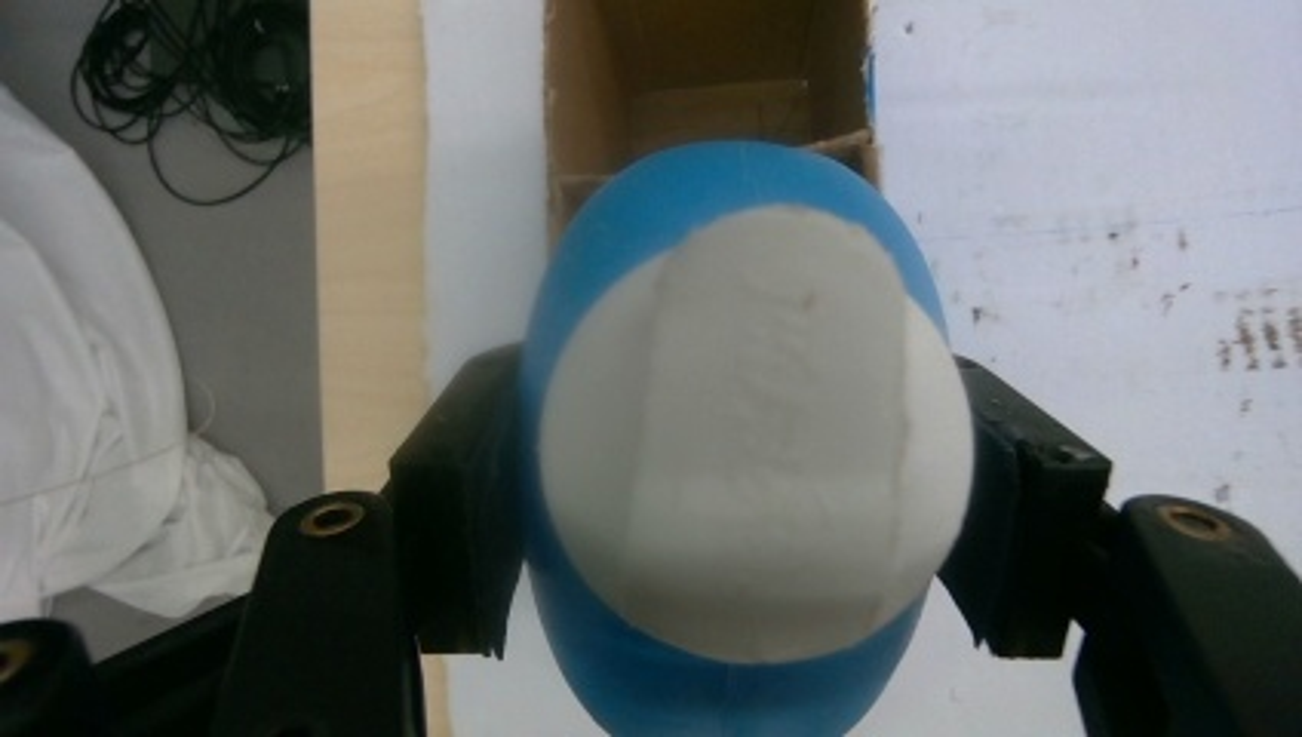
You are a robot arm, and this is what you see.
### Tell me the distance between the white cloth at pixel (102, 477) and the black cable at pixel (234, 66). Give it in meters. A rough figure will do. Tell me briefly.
Roughly 0.71 meters in a straight line.

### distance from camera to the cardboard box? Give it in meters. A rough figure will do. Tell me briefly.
It's roughly 0.34 meters from the lens.

